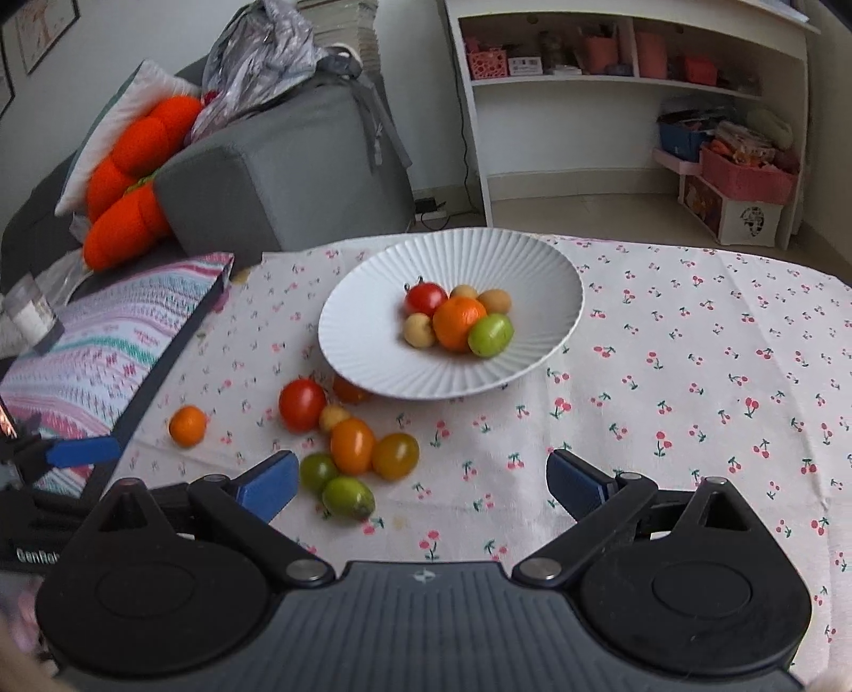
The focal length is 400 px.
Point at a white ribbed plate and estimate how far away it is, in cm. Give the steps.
Position in the image: (373, 320)
Endpoints: (317, 331), (584, 297)
Span in pixels = √((584 - 317)² + (331 - 297)²) = 269 px
Physical span ≈ 20.8 cm
Depth = focal length × physical span / span in pixels = 400 × 20.8 / 269 = 30.9 cm
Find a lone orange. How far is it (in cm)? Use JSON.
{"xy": [187, 425], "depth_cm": 29.8}
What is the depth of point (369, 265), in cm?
37.1
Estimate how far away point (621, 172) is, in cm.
114.9
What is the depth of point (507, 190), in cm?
127.1
